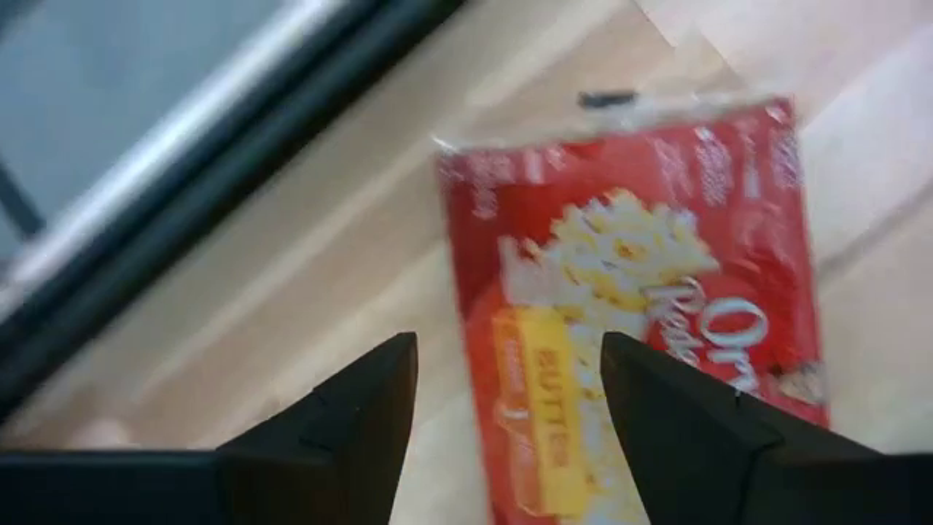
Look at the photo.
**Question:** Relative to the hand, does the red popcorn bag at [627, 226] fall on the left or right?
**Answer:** right

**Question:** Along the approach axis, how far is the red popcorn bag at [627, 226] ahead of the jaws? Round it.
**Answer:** 3 centimetres

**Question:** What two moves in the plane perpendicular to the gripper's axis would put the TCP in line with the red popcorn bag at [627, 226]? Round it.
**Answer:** right by 3 centimetres; up by 2 centimetres

